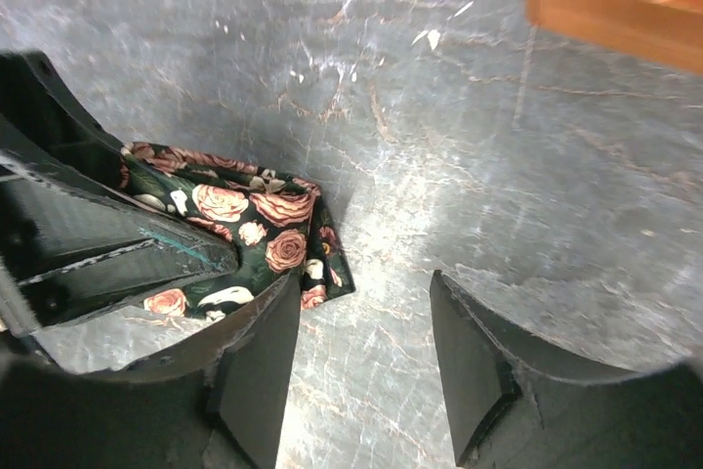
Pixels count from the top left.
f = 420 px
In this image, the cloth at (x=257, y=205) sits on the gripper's left.
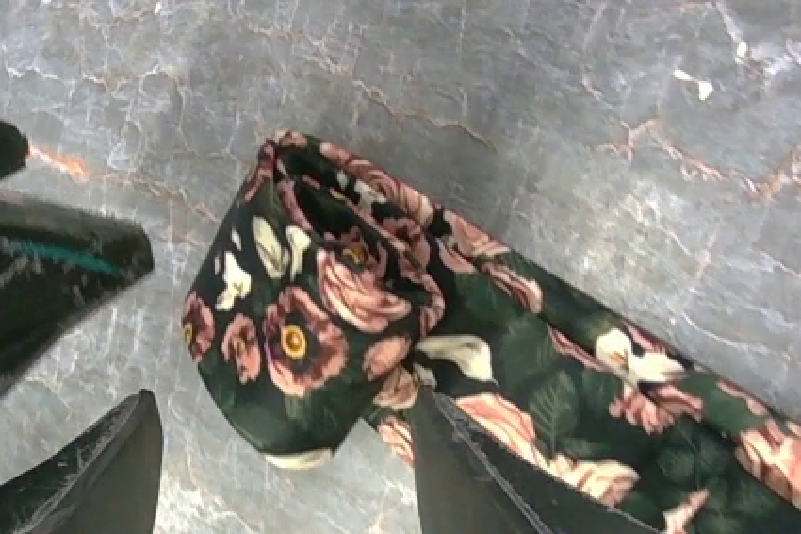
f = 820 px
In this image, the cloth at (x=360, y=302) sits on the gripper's right.
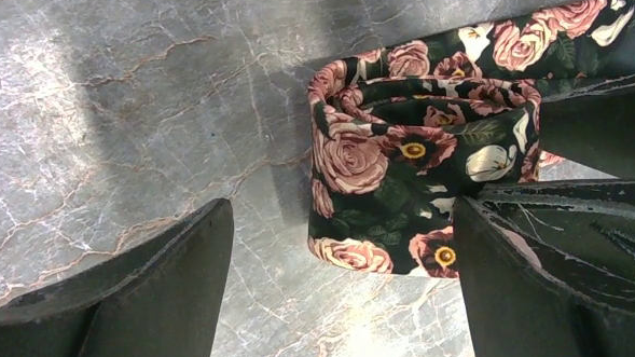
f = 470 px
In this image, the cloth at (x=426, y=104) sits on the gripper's right.
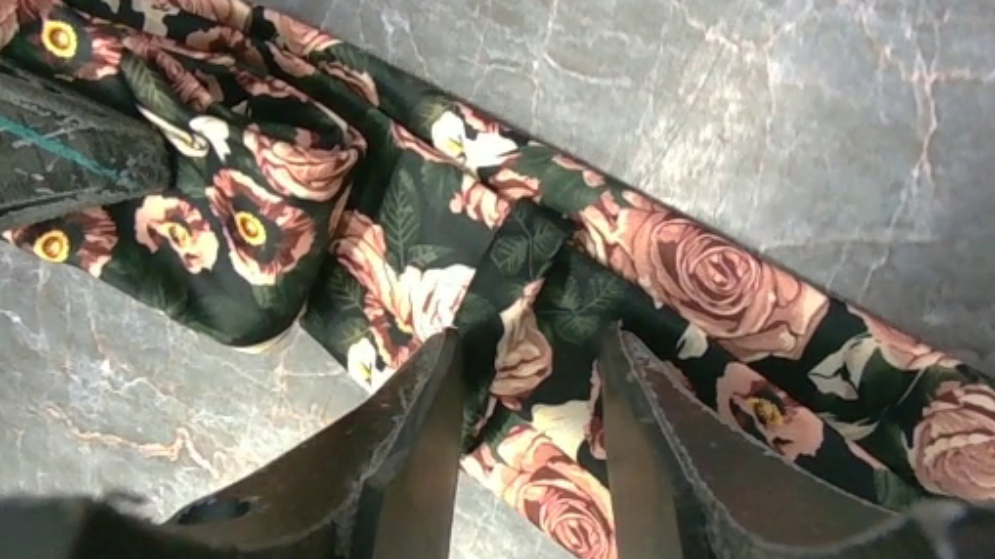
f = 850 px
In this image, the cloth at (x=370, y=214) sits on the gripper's left.
